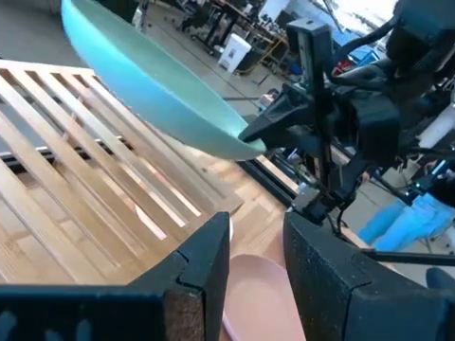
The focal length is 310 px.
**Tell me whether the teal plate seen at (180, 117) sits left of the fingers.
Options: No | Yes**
Yes

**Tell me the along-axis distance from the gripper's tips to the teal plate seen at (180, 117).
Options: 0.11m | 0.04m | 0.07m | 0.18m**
0.11m

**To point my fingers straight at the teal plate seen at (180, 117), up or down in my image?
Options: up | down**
up

